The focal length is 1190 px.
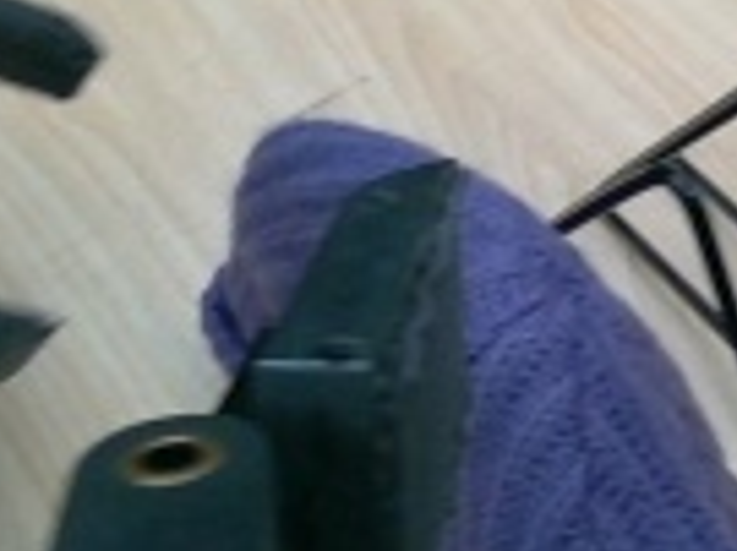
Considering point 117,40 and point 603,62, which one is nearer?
point 603,62

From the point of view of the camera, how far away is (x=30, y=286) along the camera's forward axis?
393mm

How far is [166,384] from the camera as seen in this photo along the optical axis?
367 mm

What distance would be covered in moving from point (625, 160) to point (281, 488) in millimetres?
321

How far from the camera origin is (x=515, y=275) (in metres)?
0.155

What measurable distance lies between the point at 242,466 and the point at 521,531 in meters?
0.088

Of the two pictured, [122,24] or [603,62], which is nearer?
[603,62]

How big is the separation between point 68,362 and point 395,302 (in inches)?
12.11

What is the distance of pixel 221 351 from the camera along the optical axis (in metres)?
0.355

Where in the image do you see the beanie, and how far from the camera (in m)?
[636,531], 0.149 m

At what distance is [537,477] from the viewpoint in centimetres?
15.0

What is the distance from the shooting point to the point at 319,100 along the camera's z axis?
411 mm

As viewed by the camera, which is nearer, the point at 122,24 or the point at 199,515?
the point at 199,515

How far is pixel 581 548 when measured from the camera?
0.150 m

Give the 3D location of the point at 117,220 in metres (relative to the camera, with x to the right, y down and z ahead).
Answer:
(-0.078, -0.018, 0.399)

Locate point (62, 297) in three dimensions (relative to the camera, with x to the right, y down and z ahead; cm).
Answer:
(-9.1, 0.6, 38.8)

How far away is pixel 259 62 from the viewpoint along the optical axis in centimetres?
42.4

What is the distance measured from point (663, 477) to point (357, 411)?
0.285 ft
